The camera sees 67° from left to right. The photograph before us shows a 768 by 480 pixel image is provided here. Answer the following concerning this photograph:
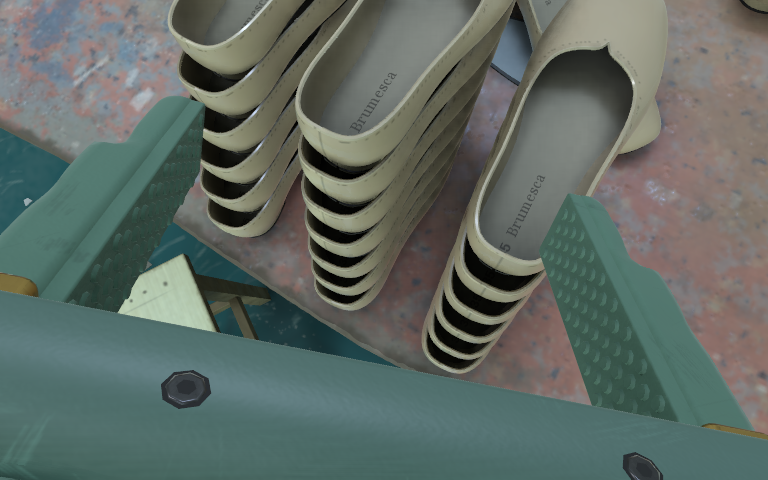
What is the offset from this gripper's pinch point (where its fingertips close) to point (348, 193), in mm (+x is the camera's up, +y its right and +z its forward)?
(10, -20, 168)

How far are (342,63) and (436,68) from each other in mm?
60

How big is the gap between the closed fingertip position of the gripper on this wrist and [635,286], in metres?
0.066

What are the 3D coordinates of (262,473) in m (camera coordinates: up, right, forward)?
(-0.021, -0.011, 0.053)

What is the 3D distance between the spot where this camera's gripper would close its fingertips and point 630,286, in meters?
0.065

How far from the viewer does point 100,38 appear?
0.604m

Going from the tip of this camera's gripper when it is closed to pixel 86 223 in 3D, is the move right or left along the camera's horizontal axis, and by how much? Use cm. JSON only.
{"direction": "left", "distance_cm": 4.8}

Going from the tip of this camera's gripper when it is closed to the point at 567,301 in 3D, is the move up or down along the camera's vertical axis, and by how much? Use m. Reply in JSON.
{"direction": "down", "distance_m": 0.030}

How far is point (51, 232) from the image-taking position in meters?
0.089

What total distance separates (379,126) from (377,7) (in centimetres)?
11.1

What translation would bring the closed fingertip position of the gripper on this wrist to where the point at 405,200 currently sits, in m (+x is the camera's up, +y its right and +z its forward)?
(0.012, 0.015, 0.254)

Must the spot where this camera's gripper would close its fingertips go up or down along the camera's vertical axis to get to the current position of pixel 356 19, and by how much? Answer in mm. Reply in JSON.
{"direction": "up", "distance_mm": 110}

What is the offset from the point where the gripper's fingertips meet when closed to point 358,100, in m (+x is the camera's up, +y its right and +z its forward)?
(0.065, -0.015, 0.180)

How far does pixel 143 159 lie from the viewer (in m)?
0.112

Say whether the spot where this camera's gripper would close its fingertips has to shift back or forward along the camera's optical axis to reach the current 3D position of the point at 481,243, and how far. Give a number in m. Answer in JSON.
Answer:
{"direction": "forward", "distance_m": 0.150}

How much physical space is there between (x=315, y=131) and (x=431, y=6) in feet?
0.437

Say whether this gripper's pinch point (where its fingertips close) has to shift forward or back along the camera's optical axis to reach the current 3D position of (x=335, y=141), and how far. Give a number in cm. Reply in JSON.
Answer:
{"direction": "forward", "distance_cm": 12.9}

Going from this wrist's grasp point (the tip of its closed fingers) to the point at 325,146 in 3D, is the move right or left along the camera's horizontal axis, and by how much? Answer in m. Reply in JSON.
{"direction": "left", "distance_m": 0.029}

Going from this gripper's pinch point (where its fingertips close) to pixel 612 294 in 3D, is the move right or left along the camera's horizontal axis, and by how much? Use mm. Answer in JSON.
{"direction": "right", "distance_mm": 47}

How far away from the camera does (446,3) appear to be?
0.357m
